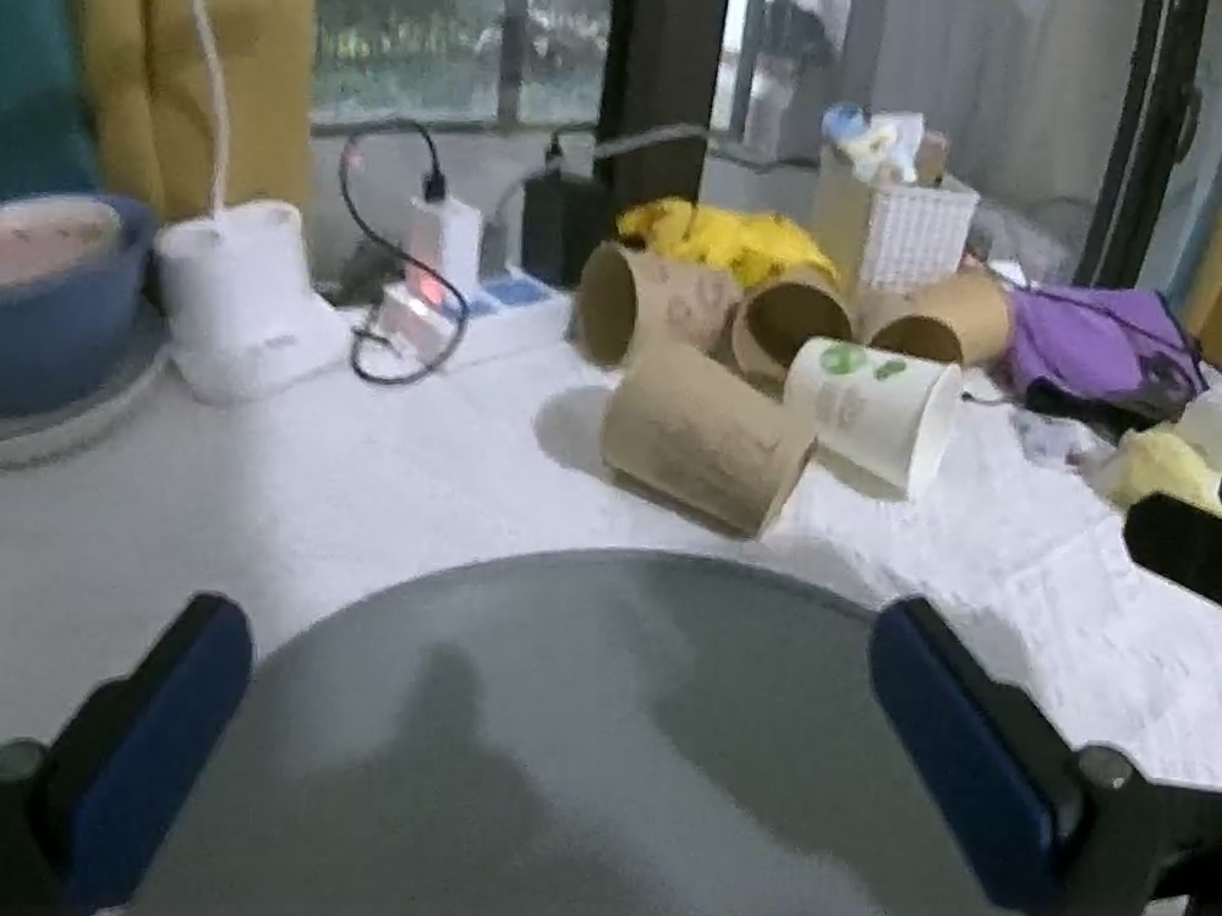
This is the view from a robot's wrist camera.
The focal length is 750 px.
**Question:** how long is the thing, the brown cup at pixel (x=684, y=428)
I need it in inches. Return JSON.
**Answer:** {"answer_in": 3}

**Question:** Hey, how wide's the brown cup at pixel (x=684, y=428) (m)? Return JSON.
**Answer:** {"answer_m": 0.06}

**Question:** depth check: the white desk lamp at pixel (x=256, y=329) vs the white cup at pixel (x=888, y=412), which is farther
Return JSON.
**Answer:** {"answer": "white desk lamp"}

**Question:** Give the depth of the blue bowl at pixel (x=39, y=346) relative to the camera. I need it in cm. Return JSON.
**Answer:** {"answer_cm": 30}

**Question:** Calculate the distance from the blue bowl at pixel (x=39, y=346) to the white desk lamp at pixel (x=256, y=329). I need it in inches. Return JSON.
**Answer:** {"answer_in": 5}

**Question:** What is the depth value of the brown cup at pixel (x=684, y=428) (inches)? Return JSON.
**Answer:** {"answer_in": 13}

